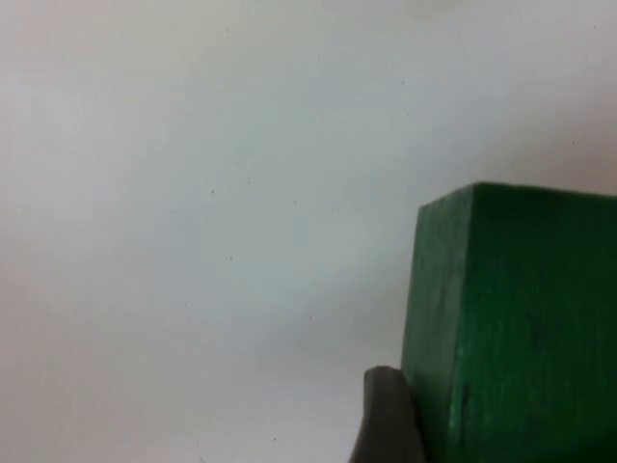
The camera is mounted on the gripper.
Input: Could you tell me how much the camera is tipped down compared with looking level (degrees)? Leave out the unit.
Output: 76
